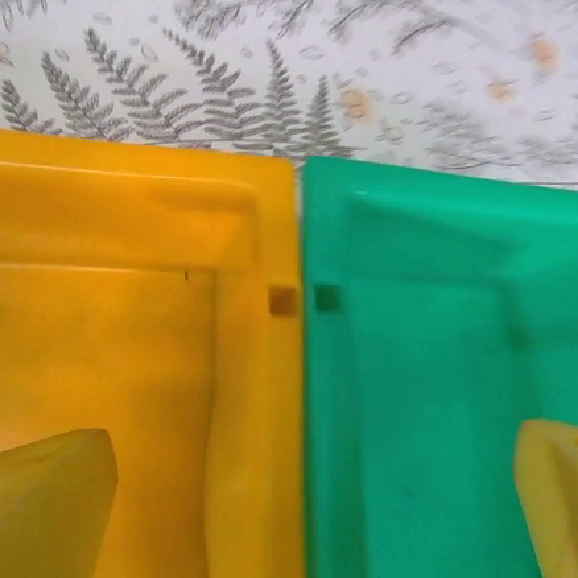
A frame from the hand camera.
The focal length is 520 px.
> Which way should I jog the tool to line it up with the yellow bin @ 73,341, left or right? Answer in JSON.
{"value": "left"}
